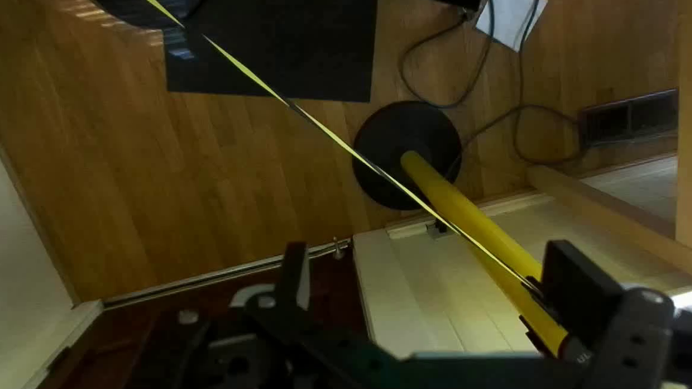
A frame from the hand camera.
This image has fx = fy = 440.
Measured from the camera, the point at (90, 321) is 4.5 ft away.
Measured from the camera, the point at (307, 96) is 4.4 ft away.
Measured from the camera, the point at (565, 9) is 4.3 ft away.
Looking through the camera, the point at (142, 315) is about 4.5 ft away.
From where the picture was taken, the point at (351, 40) is about 4.3 ft away.
The Euclidean distance from the point at (565, 9) to the point at (90, 321) measures 5.7 ft.
The estimated depth of the point at (479, 111) from the camera is 4.5 ft.
